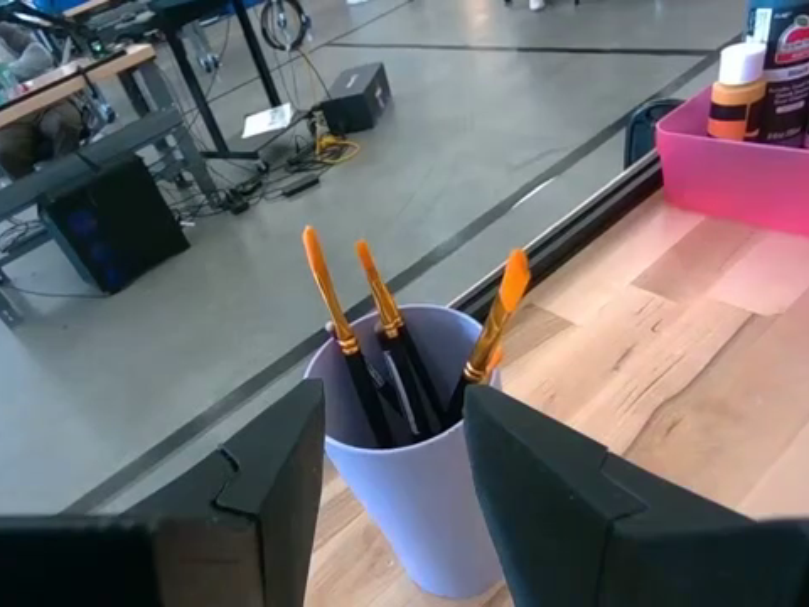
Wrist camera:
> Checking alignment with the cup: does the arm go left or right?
right
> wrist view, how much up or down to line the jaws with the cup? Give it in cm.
down: 6.9
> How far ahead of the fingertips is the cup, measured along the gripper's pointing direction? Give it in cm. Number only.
6.6
